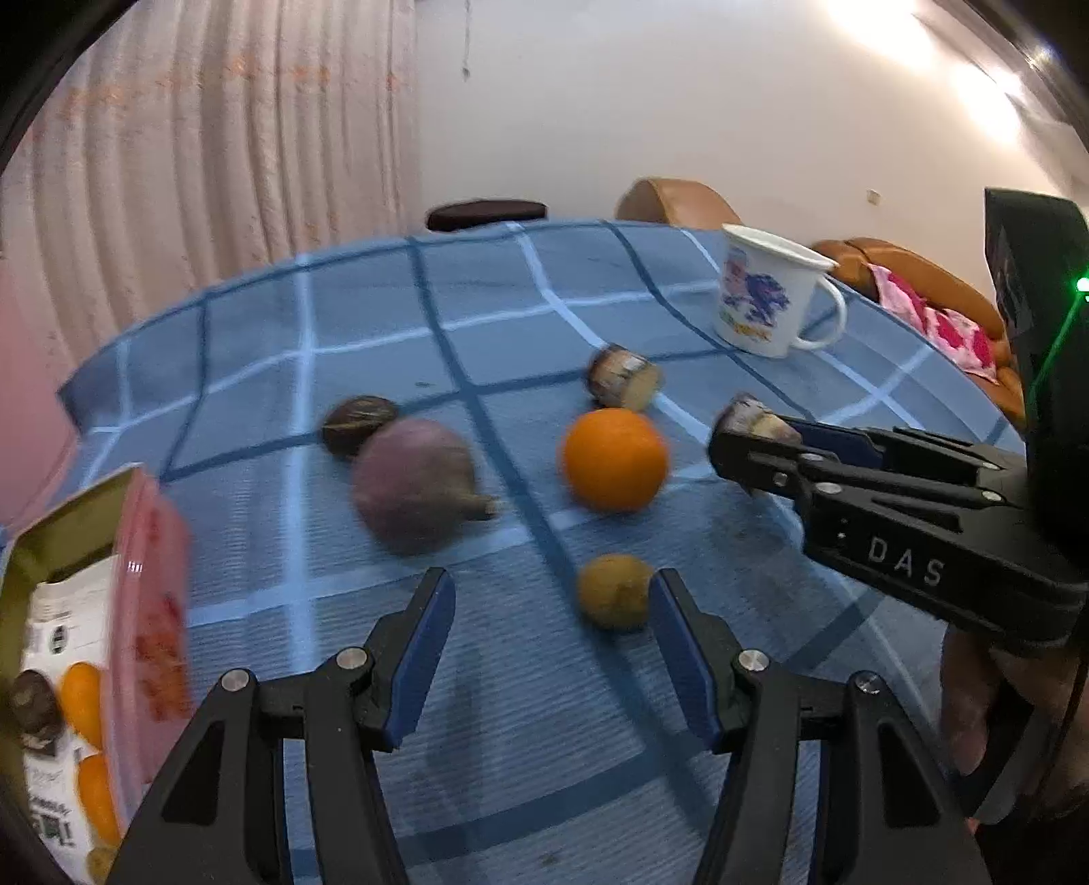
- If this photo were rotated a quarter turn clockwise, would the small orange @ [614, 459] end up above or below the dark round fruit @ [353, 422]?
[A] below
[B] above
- A
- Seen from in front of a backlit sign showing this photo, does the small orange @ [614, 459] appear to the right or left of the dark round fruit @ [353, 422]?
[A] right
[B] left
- A
